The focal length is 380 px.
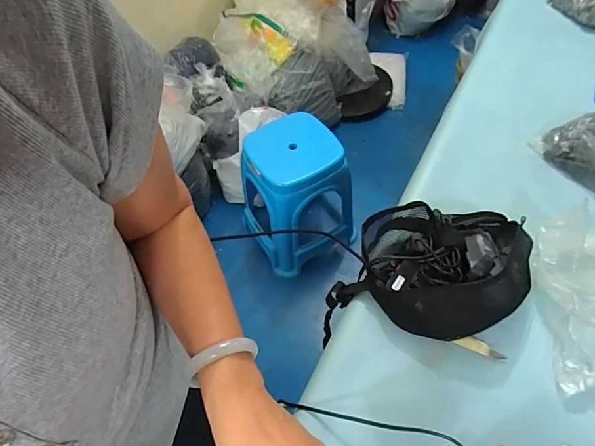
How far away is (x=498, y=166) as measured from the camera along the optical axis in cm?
77.7

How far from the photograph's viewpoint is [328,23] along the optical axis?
5.026 ft

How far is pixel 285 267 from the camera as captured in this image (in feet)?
4.682

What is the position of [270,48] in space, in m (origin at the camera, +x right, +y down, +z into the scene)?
(-0.107, -0.694, 1.523)

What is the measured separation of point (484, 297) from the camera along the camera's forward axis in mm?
522

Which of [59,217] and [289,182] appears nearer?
[59,217]

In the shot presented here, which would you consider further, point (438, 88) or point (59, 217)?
point (438, 88)

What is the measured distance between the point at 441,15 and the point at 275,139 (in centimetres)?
141.5

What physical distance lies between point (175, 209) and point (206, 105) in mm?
1227

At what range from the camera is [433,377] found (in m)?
0.535

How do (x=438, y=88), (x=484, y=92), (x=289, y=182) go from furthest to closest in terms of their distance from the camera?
(x=438, y=88) > (x=289, y=182) > (x=484, y=92)

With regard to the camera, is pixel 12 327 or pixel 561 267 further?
pixel 561 267

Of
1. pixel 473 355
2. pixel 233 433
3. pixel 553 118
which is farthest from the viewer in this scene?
pixel 553 118

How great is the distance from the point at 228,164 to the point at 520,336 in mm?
1162

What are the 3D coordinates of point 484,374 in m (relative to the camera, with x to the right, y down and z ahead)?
(0.263, 0.213, 0.535)

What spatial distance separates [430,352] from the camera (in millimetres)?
553

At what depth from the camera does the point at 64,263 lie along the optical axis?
197 millimetres

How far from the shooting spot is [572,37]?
94.5 centimetres

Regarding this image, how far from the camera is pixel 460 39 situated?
142.3 centimetres

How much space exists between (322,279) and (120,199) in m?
1.202

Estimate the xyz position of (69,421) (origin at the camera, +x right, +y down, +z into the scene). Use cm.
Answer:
(-12.9, 11.3, 21.5)

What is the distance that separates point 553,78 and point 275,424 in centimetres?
97.4

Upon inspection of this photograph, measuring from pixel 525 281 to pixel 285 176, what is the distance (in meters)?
0.705
